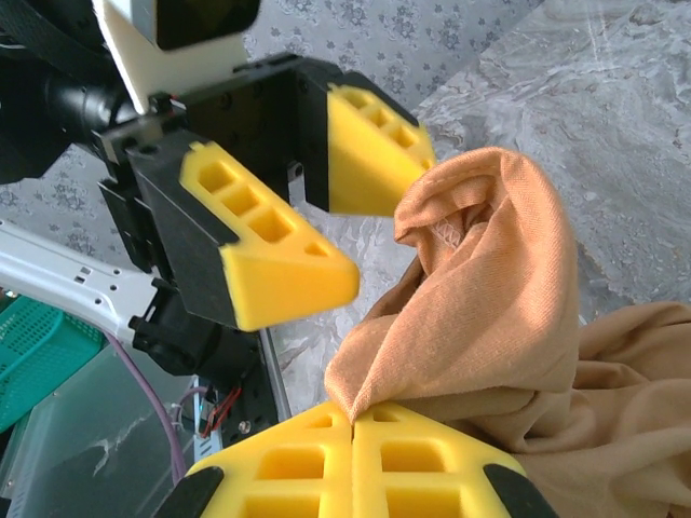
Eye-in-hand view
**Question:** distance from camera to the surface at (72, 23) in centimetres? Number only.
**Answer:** 16.4

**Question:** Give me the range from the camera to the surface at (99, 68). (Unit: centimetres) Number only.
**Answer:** 17.7

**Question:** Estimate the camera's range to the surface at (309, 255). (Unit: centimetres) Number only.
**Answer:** 11.8

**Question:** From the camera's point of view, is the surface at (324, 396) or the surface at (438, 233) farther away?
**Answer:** surface at (324, 396)

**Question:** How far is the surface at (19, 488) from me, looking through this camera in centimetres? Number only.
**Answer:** 65.4

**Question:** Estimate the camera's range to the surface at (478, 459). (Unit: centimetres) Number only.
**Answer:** 6.5

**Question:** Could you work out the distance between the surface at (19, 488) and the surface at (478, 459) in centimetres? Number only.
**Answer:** 85.8

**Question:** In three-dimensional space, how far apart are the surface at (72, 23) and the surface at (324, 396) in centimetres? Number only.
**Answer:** 36.0

